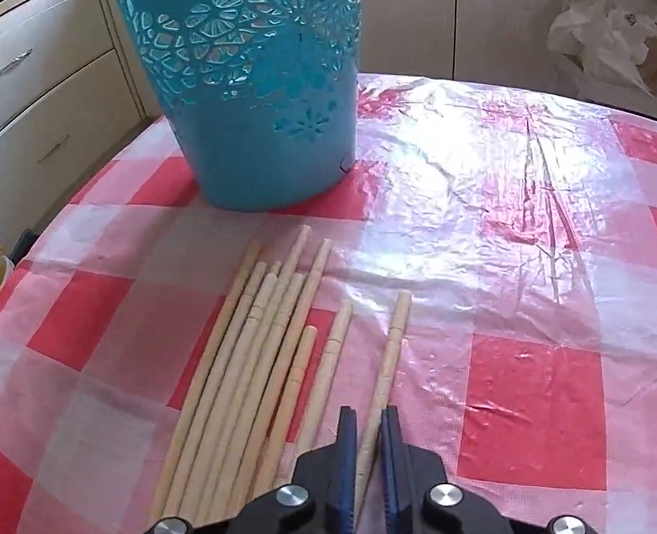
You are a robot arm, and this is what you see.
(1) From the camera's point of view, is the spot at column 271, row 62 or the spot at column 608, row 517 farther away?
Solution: The spot at column 271, row 62, by depth.
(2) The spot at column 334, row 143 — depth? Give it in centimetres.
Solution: Depth: 20.2 cm.
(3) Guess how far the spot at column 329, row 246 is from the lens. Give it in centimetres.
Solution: About 18.5 cm from the camera.
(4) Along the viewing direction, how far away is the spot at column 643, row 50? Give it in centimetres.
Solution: 47.9 cm.
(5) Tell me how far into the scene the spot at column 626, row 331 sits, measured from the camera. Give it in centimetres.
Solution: Its depth is about 12.9 cm.
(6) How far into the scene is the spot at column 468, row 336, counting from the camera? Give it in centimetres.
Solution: 14.2 cm from the camera.
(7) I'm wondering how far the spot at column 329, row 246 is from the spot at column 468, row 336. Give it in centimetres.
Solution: Roughly 7.7 cm.
